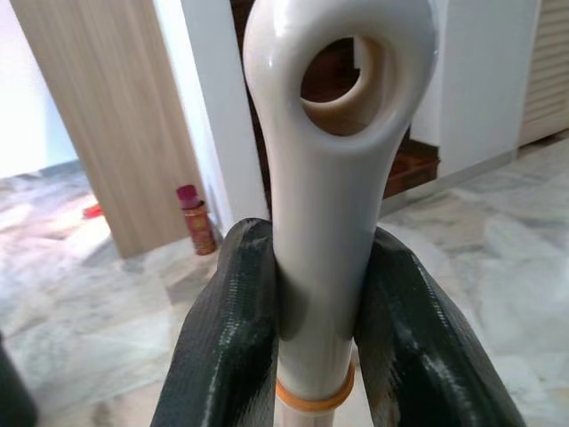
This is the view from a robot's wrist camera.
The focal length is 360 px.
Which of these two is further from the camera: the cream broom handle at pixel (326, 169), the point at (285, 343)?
The point at (285, 343) is further.

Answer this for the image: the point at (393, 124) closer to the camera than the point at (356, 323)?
Yes

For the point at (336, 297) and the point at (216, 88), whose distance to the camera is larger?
Farther: the point at (216, 88)

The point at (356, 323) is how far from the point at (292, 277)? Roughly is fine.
Roughly 2 centimetres.

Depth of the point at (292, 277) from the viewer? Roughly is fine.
Around 7 centimetres.

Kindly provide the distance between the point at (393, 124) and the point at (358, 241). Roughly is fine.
Straight line: 2 centimetres.

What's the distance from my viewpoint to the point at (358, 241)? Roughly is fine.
About 7 centimetres from the camera.

